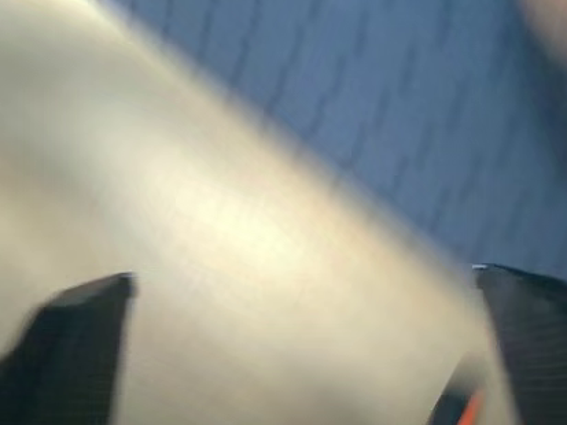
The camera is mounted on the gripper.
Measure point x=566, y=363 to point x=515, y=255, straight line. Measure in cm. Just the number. 17.3
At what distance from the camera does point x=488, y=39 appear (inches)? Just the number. 7.6
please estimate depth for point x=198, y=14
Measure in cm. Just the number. 26.0
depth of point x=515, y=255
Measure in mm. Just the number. 238
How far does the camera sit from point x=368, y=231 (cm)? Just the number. 27.9
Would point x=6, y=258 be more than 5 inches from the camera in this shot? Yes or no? yes
